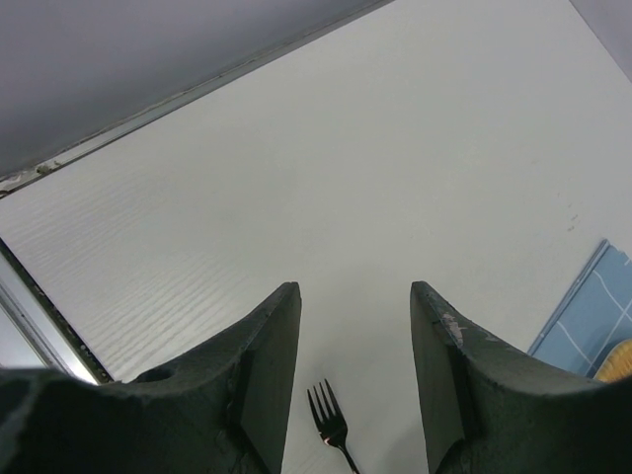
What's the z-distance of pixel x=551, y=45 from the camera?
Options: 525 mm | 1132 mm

525 mm

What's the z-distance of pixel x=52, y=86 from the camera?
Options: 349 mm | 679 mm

349 mm

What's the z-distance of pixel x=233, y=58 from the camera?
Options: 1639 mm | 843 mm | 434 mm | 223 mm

434 mm

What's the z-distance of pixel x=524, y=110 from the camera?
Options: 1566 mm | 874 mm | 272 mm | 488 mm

488 mm

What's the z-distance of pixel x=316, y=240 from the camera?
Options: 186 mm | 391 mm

391 mm

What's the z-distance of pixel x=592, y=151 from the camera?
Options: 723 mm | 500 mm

500 mm

